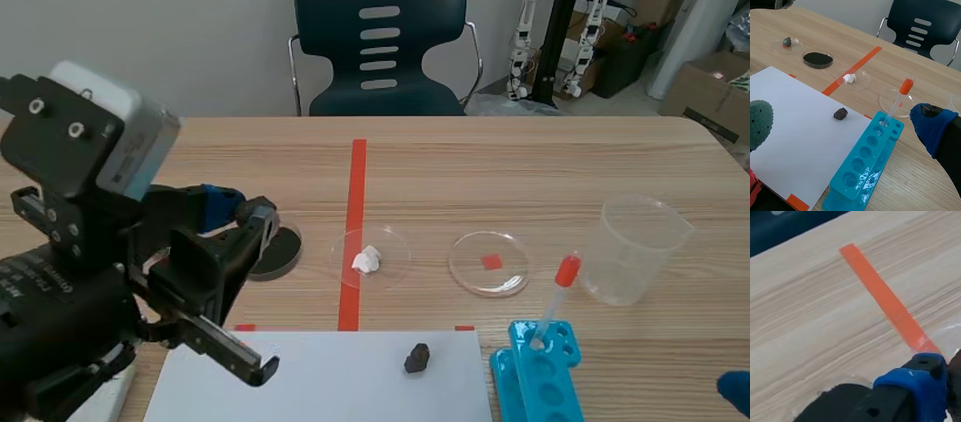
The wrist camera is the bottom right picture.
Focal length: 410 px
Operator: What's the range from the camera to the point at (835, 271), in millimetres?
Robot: approx. 488 millimetres
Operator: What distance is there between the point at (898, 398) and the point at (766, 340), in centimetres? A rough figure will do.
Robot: approx. 35 centimetres
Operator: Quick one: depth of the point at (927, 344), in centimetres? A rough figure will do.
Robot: approx. 38 centimetres
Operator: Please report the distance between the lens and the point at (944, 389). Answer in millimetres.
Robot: approx. 130 millimetres
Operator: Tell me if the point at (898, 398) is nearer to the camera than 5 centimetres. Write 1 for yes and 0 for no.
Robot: 0
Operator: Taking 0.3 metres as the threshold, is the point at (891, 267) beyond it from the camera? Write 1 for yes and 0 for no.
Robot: 1
